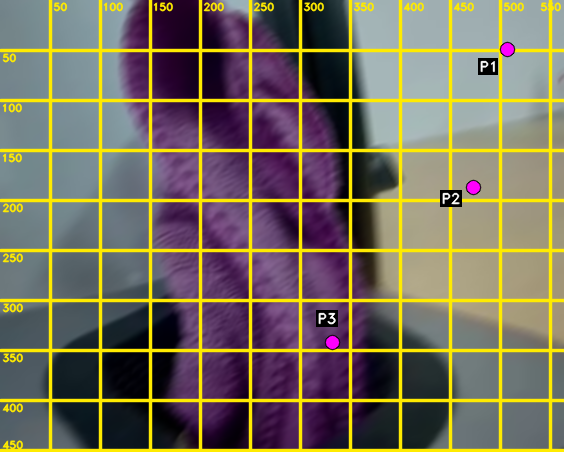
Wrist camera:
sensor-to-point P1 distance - 26.9 inches
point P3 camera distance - 2.3 inches
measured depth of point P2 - 18.4 inches
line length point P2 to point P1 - 24.7 inches
